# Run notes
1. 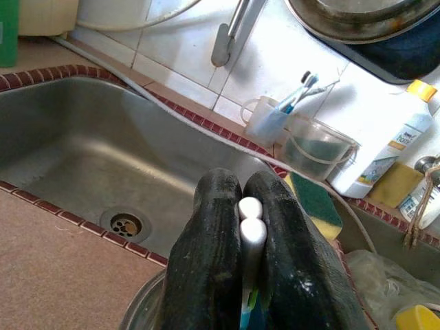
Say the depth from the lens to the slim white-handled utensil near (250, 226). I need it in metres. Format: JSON {"estimate_m": 0.067}
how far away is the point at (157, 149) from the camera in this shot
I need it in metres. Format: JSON {"estimate_m": 0.532}
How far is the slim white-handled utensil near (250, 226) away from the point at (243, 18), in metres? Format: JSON {"estimate_m": 0.507}
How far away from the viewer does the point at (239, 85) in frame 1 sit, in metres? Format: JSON {"estimate_m": 0.543}
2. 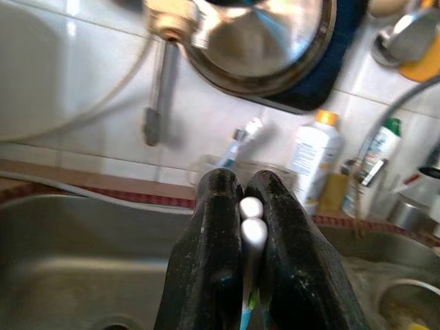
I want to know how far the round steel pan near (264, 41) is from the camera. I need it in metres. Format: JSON {"estimate_m": 0.450}
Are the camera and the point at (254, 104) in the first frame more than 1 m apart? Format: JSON {"estimate": false}
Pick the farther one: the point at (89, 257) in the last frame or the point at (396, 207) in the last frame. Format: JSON {"estimate": "point at (396, 207) in the last frame"}
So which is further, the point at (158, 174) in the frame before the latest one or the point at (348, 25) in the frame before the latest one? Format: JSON {"estimate": "point at (158, 174) in the frame before the latest one"}
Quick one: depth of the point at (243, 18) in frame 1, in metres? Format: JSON {"estimate_m": 0.492}
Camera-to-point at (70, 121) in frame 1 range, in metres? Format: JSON {"estimate_m": 0.470}
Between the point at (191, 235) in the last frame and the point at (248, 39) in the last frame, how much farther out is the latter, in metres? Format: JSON {"estimate_m": 0.384}
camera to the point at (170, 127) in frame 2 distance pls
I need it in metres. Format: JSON {"estimate_m": 0.539}
